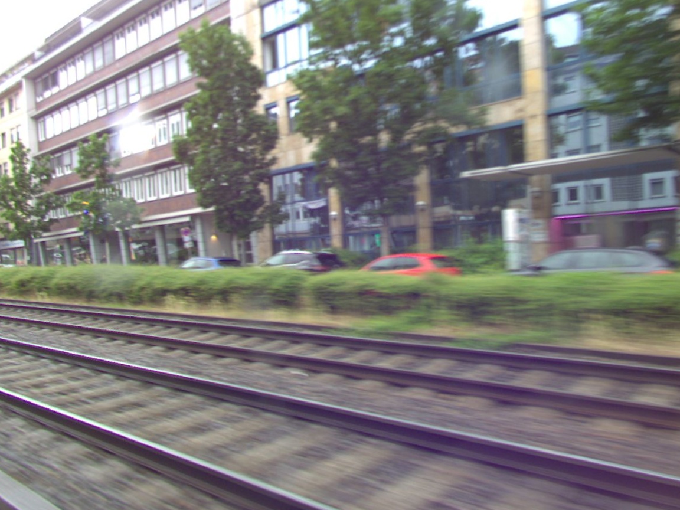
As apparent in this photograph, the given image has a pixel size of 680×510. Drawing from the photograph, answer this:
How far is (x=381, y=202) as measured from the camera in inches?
812

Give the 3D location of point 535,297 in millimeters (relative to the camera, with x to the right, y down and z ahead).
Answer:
(2866, 606, 8562)

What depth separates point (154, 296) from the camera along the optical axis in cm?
1570

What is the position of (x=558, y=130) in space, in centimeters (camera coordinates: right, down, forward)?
(778, -431, 2082)

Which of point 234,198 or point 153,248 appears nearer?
point 234,198

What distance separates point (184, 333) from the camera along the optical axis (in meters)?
11.4

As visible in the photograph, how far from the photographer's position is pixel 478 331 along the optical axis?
348 inches

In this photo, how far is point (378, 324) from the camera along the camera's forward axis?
9.62 metres

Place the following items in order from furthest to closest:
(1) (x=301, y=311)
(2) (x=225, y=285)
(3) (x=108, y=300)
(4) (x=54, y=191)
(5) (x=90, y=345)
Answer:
1. (4) (x=54, y=191)
2. (3) (x=108, y=300)
3. (2) (x=225, y=285)
4. (1) (x=301, y=311)
5. (5) (x=90, y=345)

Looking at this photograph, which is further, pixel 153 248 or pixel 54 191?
pixel 54 191

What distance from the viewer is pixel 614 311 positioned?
7882 millimetres

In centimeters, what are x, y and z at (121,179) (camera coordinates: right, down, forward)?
(-1471, -495, 4025)

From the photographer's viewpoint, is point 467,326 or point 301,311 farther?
point 301,311

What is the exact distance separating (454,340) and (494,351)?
59 cm

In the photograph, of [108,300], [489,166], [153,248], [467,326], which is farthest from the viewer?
[153,248]

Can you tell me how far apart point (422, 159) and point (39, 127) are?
41206 millimetres

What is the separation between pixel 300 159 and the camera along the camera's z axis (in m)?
28.4

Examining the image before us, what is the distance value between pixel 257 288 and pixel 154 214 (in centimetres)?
2527

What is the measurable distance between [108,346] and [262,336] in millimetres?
2533

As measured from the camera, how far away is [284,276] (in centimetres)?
1273

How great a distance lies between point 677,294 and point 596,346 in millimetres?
1178

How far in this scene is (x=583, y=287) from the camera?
8271mm

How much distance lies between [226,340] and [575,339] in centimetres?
579
